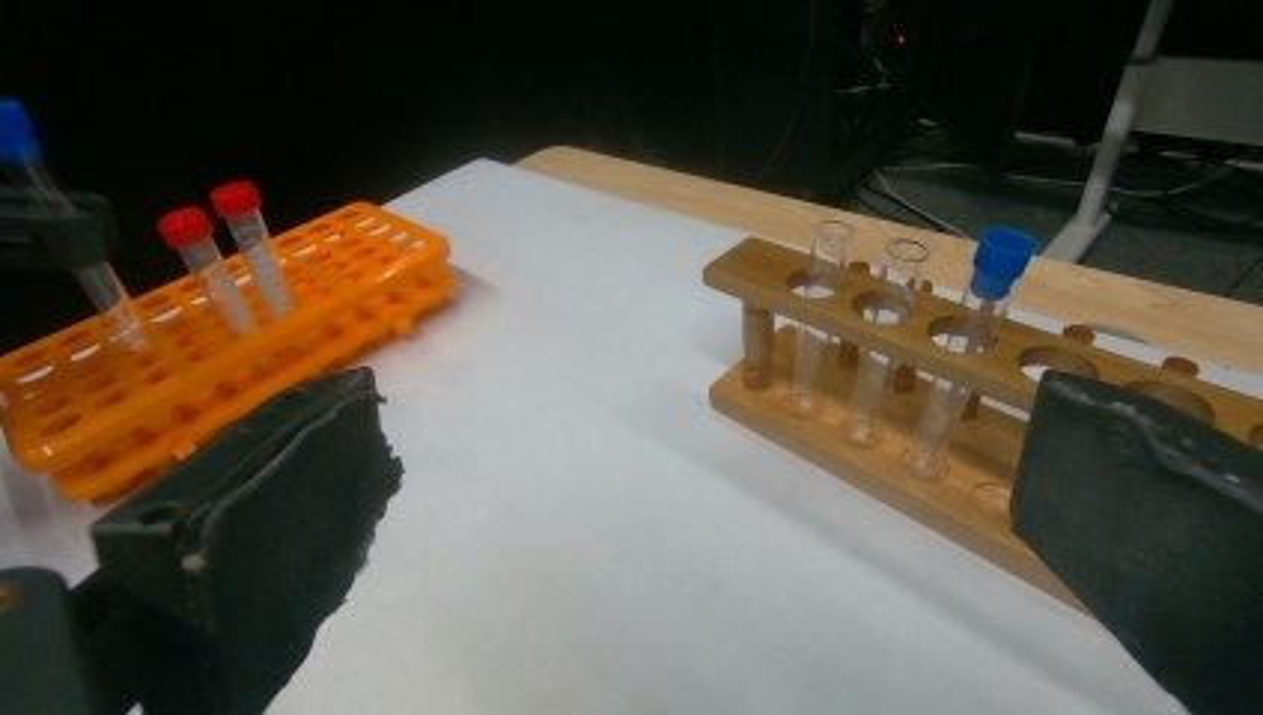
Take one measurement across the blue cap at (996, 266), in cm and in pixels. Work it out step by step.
Real size: about 2.2 cm
Endpoints: (982, 295), (1014, 231)
Size in the image = sqrt((1014 - 982)^2 + (295 - 231)^2) = 72 px
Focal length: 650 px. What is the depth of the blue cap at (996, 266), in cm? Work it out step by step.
Distance from the camera = focal length * real size / size in the image = 650 * 2.2 / 72 = 19.9 cm
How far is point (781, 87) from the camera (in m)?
1.485
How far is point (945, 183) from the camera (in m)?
1.821
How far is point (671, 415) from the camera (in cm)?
33.5
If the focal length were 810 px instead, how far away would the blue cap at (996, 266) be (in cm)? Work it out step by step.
Distance from the camera = focal length * real size / size in the image = 810 * 2.2 / 72 = 24.8 cm
